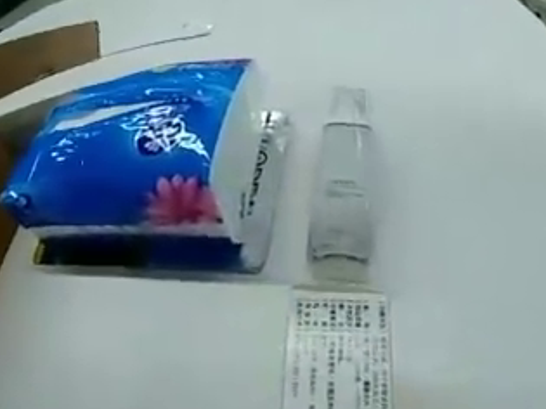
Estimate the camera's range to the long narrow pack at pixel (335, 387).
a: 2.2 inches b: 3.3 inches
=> b
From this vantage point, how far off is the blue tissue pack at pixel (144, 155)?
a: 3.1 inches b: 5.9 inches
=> b
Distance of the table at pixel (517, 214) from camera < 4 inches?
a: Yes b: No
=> b
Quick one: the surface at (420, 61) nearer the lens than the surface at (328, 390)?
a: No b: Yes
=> a
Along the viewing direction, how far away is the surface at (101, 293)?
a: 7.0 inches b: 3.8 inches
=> a
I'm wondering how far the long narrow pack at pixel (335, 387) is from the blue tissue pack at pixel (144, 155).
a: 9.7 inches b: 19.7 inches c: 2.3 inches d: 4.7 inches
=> d
